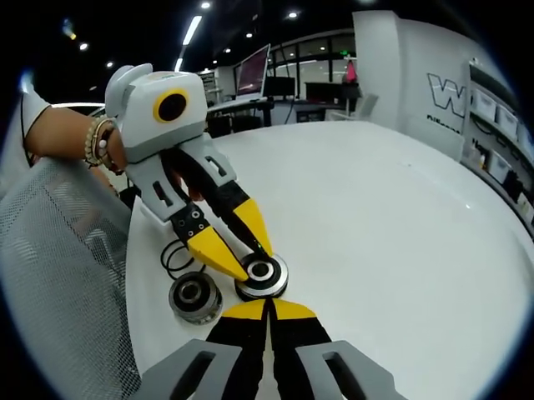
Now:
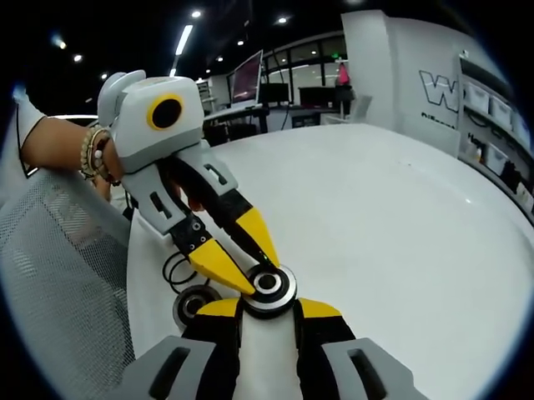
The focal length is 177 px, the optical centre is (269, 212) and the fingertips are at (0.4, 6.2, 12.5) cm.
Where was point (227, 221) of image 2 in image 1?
[225, 210]
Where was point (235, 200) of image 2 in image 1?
[233, 191]
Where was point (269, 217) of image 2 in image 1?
[265, 209]
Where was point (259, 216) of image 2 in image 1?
[255, 206]
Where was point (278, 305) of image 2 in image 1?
[269, 293]
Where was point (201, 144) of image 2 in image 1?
[203, 137]
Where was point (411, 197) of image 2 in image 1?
[409, 199]
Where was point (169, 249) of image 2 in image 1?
[169, 236]
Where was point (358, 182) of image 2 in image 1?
[356, 180]
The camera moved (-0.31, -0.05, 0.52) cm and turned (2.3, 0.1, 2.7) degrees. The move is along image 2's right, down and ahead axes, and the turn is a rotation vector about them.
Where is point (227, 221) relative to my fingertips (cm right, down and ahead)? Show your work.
In image 1: (225, 210)
Lens distortion: small
Corrected for the turn = (225, 210) rotated by (-2.3, -0.1, -2.7) degrees = (225, 219)
Shift in x = 225 − 227 = -2 px, too small to triangulate
Depth by eye ≈ 13.1 cm
Right of the camera = (x − centre x) × depth ÷ focal length = (227 − 269) × 13.1 ÷ 177 = -3.1 cm
Down from the camera = (y − centre y) × depth ÷ focal length = (221 − 212) × 13.1 ÷ 177 = 0.7 cm
Offset = (right, down, depth) − fingertips = (-3.1, 0.7, 13.1) − (0.4, 6.2, 12.5) = (-3.5, -5.5, 0.6) cm
Between the fingers? no
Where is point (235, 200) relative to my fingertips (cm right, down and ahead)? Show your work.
In image 1: (233, 191)
Lens distortion: small
Corrected for the turn = (233, 191) rotated by (-2.3, -0.1, -2.7) degrees = (232, 200)
Shift in x = 232 − 235 = -3 px, too small to triangulate
Depth by eye ≈ 13.4 cm
Right of the camera = (x − centre x) × depth ÷ focal length = (235 − 269) × 13.4 ÷ 177 = -2.6 cm
Down from the camera = (y − centre y) × depth ÷ focal length = (200 − 212) × 13.4 ÷ 177 = -0.9 cm
Offset = (right, down, depth) − fingertips = (-2.6, -0.9, 13.4) − (0.4, 6.2, 12.5) = (-3.0, -7.1, 0.9) cm
Between the fingers? no
